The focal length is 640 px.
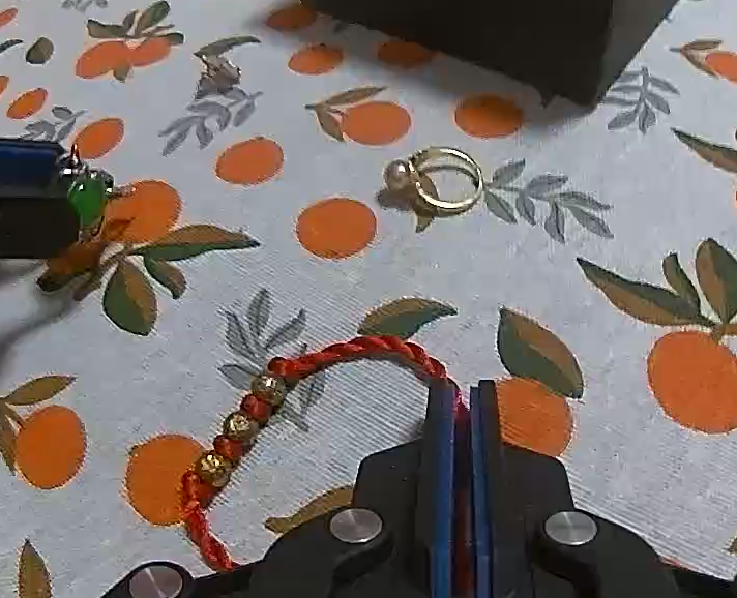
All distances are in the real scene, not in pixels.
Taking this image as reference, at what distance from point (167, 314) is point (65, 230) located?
33mm

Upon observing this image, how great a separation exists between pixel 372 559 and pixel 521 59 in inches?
6.40

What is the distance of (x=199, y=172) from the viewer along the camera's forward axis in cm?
18.5

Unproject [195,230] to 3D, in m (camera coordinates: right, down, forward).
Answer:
(-0.048, -0.018, 0.172)

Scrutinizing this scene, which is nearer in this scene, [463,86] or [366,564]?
[366,564]

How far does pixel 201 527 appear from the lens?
123 millimetres

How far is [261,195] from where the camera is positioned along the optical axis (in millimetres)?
177

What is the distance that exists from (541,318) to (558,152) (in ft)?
0.19

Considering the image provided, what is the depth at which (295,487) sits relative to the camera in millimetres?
128

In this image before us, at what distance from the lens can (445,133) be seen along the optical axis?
18.4 centimetres

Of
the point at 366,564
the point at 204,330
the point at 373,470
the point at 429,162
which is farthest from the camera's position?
the point at 429,162

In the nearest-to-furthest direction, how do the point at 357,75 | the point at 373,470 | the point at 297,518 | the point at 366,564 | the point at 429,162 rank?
the point at 366,564 < the point at 373,470 < the point at 297,518 < the point at 429,162 < the point at 357,75

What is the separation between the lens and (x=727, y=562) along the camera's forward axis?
10.6 cm

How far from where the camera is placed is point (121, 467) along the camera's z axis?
0.13 meters

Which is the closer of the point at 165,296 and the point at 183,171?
the point at 165,296

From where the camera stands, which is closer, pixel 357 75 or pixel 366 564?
pixel 366 564

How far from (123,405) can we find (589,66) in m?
0.16

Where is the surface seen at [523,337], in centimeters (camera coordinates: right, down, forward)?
(3.5, 0.9, 14.2)

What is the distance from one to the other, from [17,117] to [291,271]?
0.482ft

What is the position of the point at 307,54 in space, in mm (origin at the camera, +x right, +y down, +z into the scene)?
(-23, -87, 217)

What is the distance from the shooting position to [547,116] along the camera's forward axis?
0.18 meters

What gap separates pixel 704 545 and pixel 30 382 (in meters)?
0.16

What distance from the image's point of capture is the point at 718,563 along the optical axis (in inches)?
4.17
